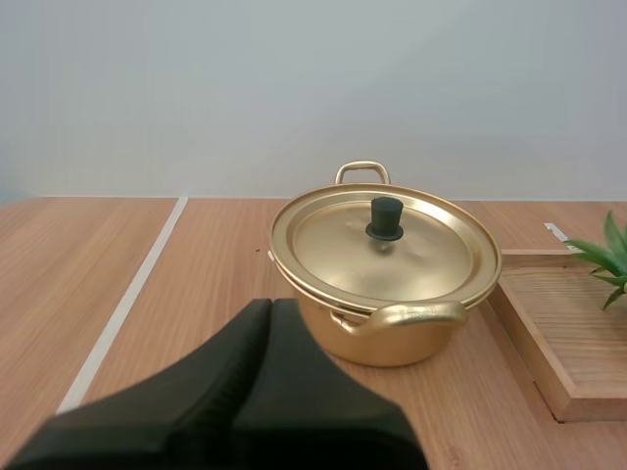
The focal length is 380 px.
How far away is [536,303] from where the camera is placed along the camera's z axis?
327mm

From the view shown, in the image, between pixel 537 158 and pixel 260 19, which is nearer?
pixel 260 19

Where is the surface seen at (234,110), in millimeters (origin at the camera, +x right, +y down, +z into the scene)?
(-99, -143, 438)

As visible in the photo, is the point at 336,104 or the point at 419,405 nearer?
the point at 419,405

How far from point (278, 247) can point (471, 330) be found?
17.2 cm

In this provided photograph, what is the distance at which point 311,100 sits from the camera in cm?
43.5

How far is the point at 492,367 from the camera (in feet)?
0.916

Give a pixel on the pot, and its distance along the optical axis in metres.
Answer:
(384,279), 0.250 metres

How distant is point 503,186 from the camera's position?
496 millimetres

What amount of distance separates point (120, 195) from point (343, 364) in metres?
0.373

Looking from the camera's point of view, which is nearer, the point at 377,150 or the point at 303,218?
the point at 303,218

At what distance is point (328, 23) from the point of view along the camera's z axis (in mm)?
394

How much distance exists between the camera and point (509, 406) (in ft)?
0.825

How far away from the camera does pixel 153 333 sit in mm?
296

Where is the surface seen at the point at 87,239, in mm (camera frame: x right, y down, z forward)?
(-249, 6, 405)

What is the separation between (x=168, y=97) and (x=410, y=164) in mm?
298

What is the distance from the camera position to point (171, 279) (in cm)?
35.3

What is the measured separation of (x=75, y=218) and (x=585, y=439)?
51.5cm
